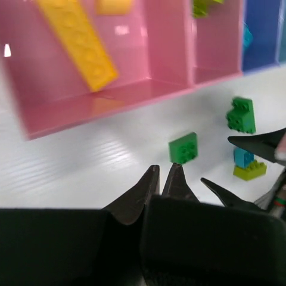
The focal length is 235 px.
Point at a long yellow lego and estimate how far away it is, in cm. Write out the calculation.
Location: (80, 38)
Opposite edges: (63, 47), (94, 29)
Size in the image = √((94 - 63)² + (47 - 29)²) = 36 px
Actual size ≈ 3.3 cm
Depth = focal length · actual size / size in the image = 235 · 3.3 / 36 = 21.5 cm
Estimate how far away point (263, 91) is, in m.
0.43
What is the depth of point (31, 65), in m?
0.20
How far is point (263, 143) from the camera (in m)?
0.27
